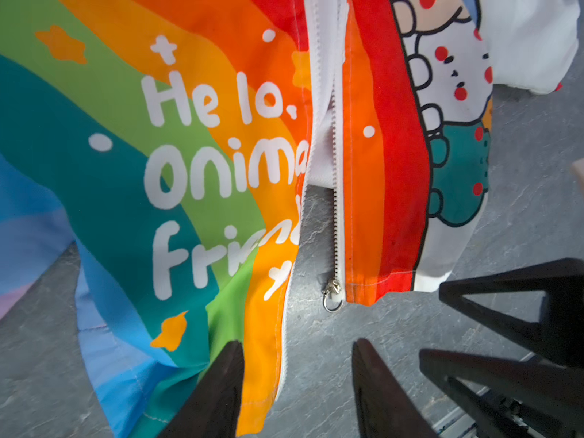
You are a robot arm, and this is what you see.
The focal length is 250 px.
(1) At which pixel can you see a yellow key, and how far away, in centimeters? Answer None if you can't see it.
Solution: None
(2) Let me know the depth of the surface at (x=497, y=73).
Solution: 25.6 centimeters.
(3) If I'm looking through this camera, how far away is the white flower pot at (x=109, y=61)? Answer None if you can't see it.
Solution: None
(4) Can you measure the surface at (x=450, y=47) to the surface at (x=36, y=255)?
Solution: 29.8 centimeters.
